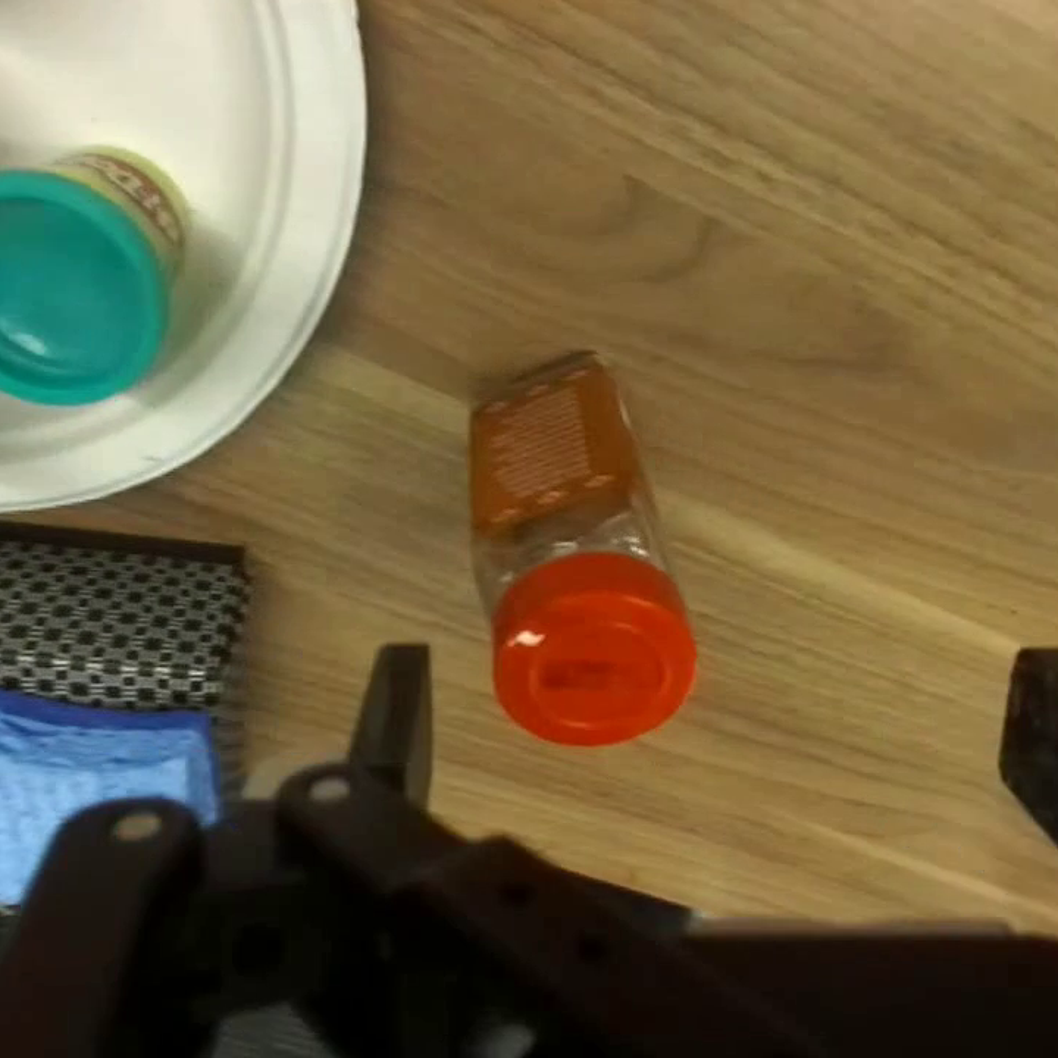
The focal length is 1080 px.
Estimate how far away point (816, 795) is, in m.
0.41
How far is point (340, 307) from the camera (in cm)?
29.1
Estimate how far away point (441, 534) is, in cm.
33.5
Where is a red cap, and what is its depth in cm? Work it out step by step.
Location: (594, 648)
Edges: (495, 649), (694, 649)
Size in pixels = 694 - 495 = 199 px
Physical size ~ 4.1 cm
Distance from the camera = focal length * physical size / size in pixels = 1080 * 4.1 / 199 = 22.3 cm
